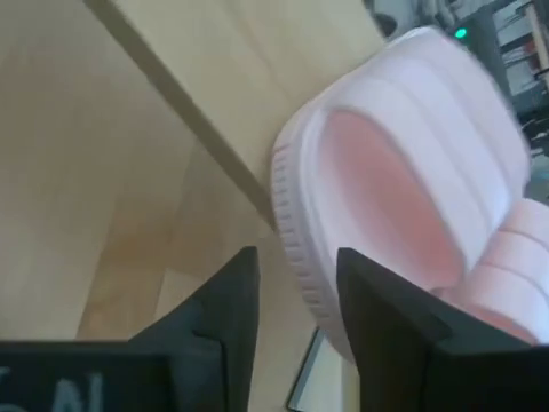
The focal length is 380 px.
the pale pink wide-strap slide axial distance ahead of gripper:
1.5 in
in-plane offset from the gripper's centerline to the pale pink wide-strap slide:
1.7 in to the right; 0.9 in up
